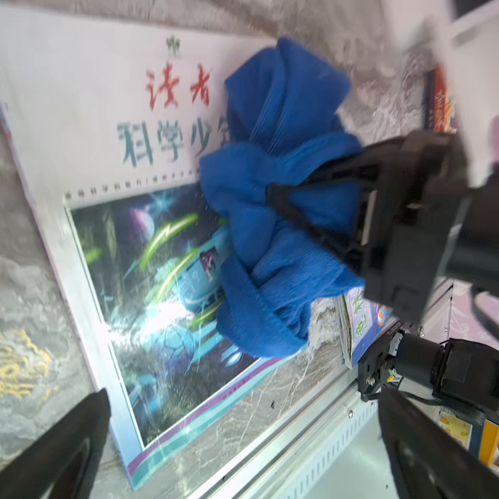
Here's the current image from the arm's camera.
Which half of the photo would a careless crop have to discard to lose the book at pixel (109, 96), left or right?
Left.
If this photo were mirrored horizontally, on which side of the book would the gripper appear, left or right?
Left.
